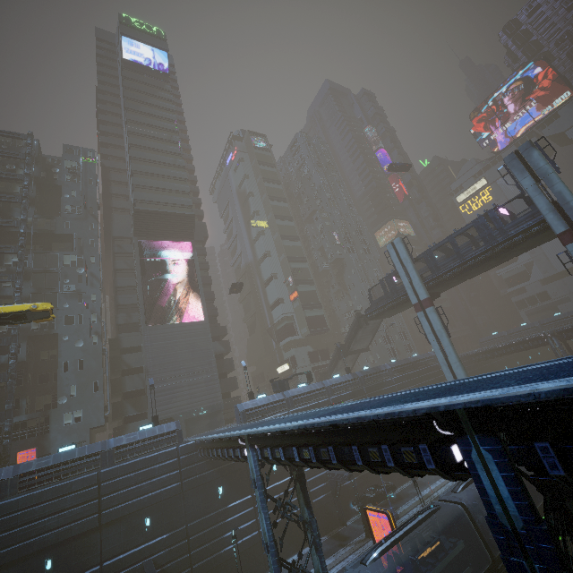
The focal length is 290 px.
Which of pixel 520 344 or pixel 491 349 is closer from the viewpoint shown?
pixel 520 344

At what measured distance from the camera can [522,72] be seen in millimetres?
77125

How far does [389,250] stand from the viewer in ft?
117

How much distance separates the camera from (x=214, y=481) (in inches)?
1035

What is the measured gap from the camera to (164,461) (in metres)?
25.1

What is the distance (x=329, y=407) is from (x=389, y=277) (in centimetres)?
2539

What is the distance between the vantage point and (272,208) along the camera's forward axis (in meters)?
71.6

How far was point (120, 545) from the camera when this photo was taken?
21.7 metres

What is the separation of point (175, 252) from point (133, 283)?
2161cm

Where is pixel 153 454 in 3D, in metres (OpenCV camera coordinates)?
(-11.57, 14.61, 24.94)

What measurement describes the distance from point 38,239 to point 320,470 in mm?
48427

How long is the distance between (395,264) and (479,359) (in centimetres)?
3198

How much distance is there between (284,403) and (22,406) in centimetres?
2977

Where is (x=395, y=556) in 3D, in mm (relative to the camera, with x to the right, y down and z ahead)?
(5853, 14523, 15414)

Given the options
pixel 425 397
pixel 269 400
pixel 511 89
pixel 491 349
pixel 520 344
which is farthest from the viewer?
pixel 511 89

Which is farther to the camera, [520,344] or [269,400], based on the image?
[520,344]

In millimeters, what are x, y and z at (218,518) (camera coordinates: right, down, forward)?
(-5909, 20311, 25047)

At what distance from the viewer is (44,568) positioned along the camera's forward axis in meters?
19.5

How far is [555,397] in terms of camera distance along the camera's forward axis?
198 inches

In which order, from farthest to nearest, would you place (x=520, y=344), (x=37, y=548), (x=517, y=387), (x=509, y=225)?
1. (x=520, y=344)
2. (x=509, y=225)
3. (x=37, y=548)
4. (x=517, y=387)

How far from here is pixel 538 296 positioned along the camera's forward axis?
76.1 m

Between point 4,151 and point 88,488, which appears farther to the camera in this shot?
point 4,151

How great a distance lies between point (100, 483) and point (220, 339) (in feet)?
93.9
